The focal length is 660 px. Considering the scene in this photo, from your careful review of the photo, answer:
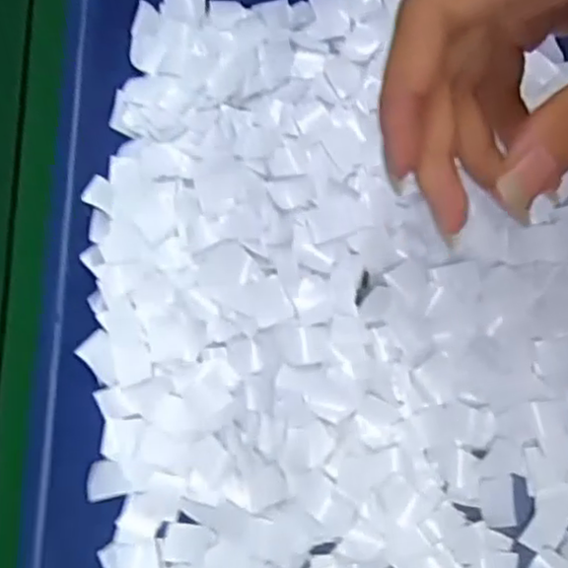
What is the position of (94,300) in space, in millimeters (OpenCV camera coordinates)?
(-79, 6, 301)

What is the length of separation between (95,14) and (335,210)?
165mm

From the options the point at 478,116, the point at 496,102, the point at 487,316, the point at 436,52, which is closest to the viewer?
the point at 436,52

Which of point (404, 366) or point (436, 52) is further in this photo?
point (404, 366)

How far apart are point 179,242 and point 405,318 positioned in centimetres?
10.4

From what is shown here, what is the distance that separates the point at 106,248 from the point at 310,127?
0.341 feet

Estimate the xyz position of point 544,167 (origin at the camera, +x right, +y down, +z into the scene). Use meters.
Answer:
(0.072, -0.032, 0.173)

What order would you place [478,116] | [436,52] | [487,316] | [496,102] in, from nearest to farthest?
[436,52], [478,116], [496,102], [487,316]

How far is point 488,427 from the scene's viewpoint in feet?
0.92

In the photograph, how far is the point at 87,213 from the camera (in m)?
0.30

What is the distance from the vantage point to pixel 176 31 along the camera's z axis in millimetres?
330

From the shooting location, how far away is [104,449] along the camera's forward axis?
304 millimetres

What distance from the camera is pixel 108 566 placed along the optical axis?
0.981ft

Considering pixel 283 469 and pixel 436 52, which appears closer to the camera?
pixel 436 52

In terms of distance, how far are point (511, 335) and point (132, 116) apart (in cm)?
20.1

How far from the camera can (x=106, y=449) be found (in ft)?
1.00

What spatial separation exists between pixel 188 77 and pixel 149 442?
16.9cm

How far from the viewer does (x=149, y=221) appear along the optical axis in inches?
12.02

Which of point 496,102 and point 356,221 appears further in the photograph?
point 356,221

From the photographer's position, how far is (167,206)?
11.96 inches

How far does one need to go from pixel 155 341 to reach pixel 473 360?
0.451 ft

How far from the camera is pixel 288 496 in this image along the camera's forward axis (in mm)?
293

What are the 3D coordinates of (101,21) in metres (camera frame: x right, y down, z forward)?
(-0.090, -0.133, 0.341)
